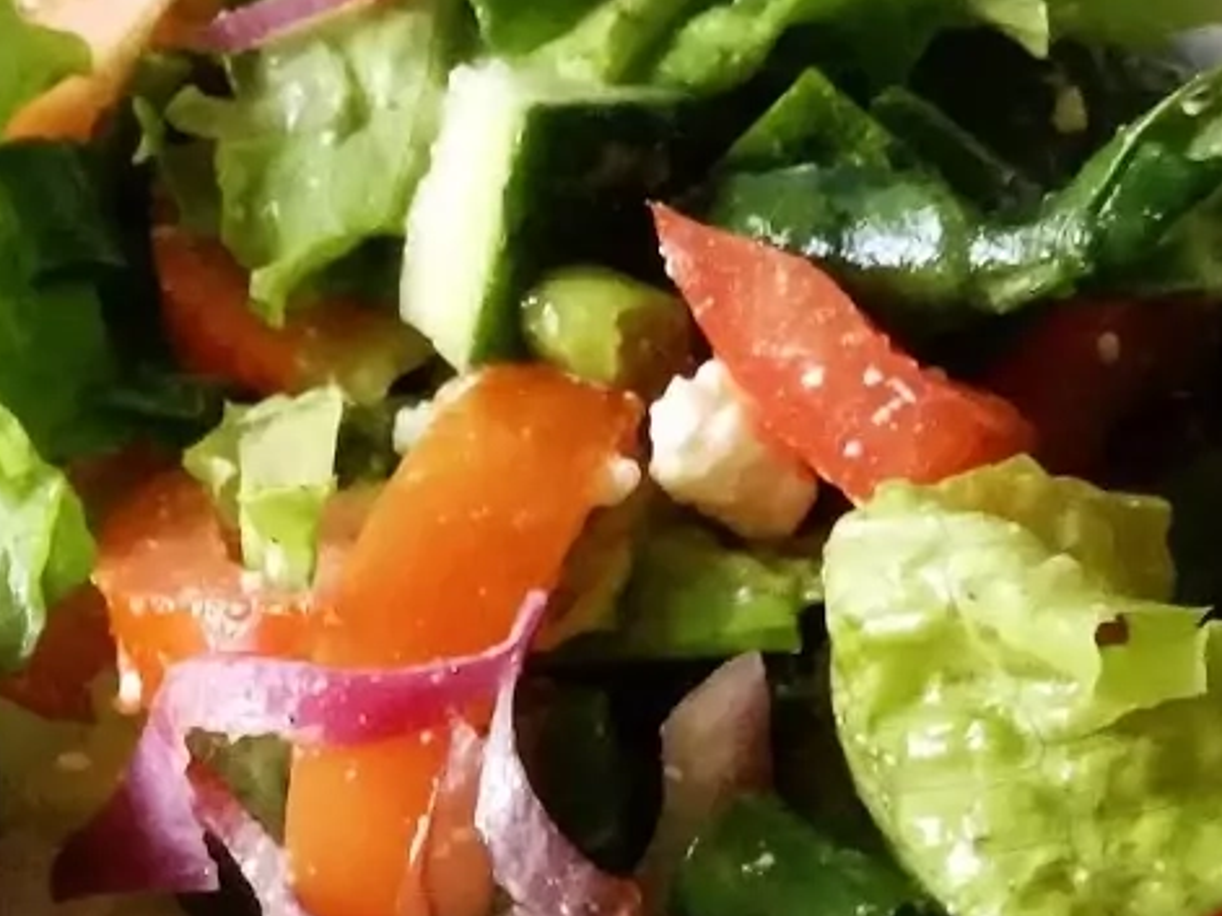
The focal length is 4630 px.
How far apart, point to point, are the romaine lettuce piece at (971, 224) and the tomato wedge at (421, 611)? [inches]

Around 2.2 inches.

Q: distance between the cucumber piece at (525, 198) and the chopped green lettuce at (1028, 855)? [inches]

Around 3.0 inches.

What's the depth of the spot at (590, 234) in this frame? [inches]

Around 16.2 inches.

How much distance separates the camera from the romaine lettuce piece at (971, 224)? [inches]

Around 15.4 inches.

